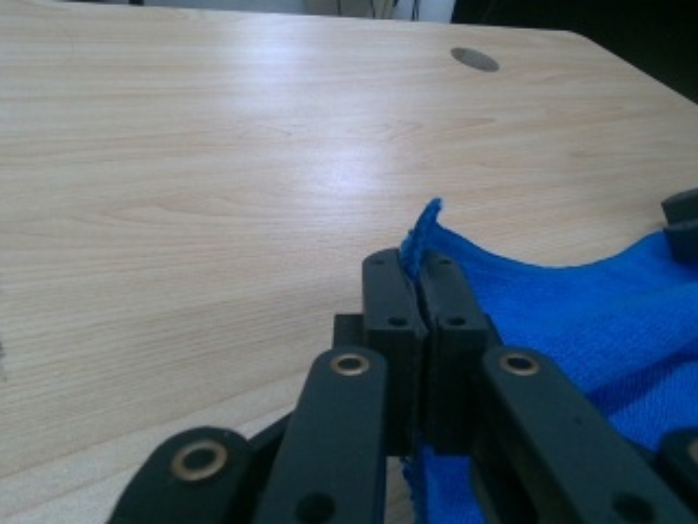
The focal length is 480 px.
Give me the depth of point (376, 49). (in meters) around 0.411 m
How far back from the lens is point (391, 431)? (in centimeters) around 8.0 cm
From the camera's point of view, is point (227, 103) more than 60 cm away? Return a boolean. false
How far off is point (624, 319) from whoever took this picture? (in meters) around 0.190 m
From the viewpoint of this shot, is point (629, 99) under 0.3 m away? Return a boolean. false
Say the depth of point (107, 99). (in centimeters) around 27.1 cm
